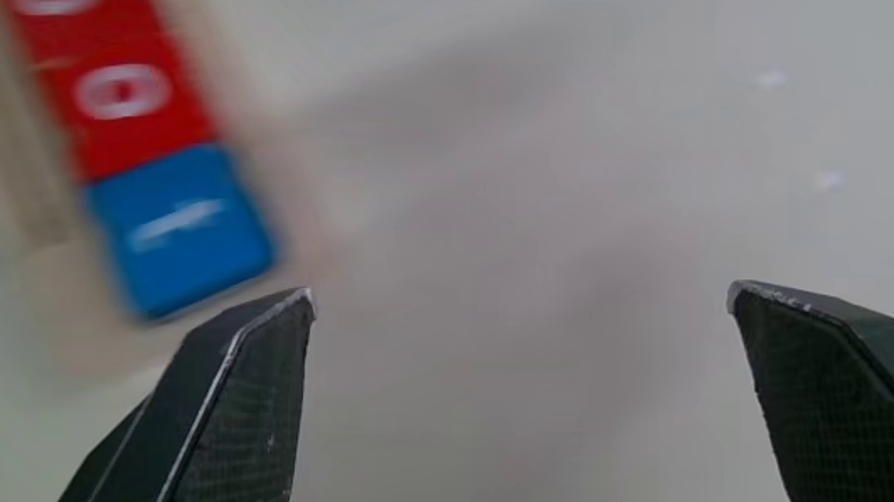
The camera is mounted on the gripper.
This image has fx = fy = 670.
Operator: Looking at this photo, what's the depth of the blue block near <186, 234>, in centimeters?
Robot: 14.1 cm.
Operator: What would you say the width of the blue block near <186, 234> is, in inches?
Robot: Best guess: 1.2 in.
